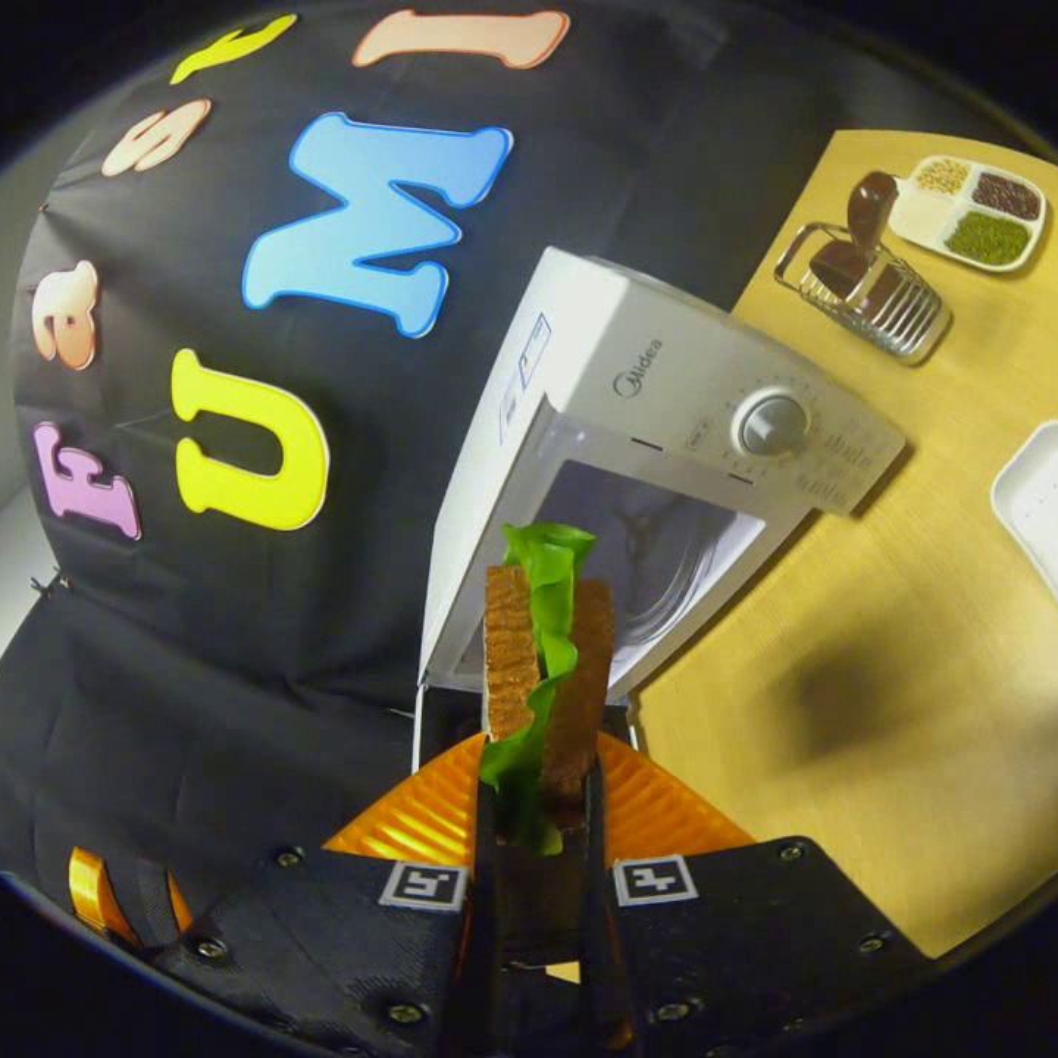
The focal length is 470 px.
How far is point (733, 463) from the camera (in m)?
0.242
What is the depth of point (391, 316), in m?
0.508
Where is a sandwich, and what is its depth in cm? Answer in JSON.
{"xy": [548, 607], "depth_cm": 12.9}
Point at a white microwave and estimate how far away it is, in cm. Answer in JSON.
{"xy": [666, 435], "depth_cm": 22.6}
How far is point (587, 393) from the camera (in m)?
0.206
